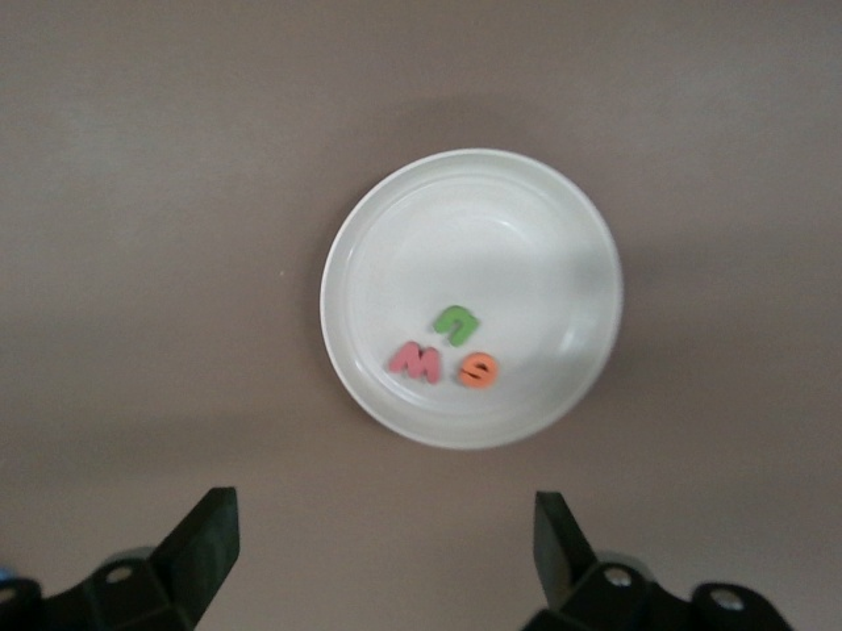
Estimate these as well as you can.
Based on the photo, is the plate seen at (480, 230) narrow enough to grip with fingers that open to 8 cm?
No.

The plate seen at (480, 230) doesn't move. Which direction in the frame, up or down, does the pink letter have to travel to reach it?
Up.

